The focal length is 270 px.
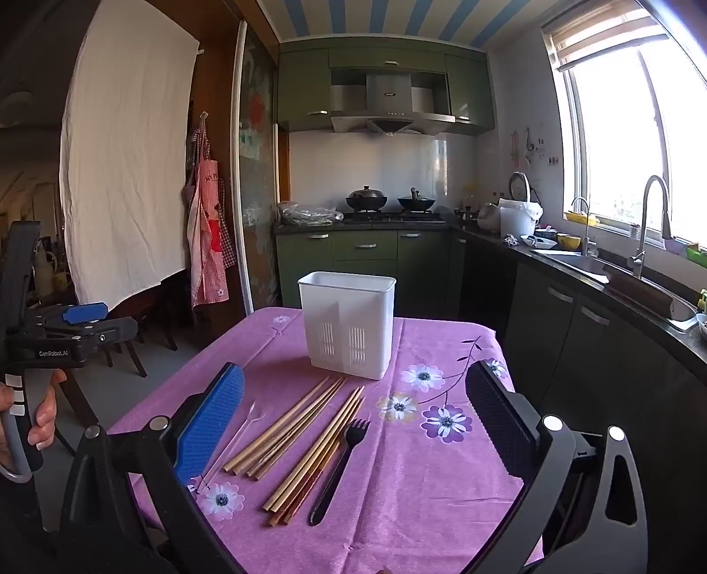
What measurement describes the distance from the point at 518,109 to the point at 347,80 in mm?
1429

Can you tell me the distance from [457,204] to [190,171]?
7.160ft

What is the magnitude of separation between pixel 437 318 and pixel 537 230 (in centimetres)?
111.3

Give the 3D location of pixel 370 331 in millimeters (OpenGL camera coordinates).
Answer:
(28, -58, -396)

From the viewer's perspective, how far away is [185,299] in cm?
209.0

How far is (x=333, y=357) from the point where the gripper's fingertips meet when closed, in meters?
0.323

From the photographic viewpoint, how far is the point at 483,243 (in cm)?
135.8

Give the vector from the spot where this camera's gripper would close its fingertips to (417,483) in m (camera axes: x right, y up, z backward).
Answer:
(0.073, -0.178, -0.113)

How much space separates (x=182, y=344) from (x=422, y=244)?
6.589 ft

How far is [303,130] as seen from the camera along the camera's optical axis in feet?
6.914

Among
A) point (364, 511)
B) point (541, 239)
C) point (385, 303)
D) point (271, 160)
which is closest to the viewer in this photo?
point (364, 511)

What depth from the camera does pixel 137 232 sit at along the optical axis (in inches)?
33.83

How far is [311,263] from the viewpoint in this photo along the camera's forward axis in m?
1.975

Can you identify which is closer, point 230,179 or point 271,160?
point 230,179

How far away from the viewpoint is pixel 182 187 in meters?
1.185

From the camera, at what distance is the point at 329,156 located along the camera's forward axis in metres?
2.181

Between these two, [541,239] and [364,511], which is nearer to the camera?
[364,511]

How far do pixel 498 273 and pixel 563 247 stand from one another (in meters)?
0.398

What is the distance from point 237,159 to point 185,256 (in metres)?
0.584

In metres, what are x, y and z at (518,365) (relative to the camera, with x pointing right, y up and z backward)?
(0.746, -0.331, -1.021)

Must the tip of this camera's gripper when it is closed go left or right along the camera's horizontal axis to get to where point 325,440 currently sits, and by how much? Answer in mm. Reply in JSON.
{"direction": "left", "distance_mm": 33}

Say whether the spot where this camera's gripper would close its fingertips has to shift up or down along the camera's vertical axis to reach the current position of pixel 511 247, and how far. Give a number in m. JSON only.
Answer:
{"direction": "up", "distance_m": 0.234}

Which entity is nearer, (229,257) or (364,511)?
(364,511)

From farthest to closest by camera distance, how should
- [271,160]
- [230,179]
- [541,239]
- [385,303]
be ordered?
[271,160] → [230,179] → [541,239] → [385,303]

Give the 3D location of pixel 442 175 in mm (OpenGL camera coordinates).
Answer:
(831, 1059, -2233)

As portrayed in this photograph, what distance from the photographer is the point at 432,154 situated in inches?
85.51

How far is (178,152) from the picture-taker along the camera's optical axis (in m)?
1.099
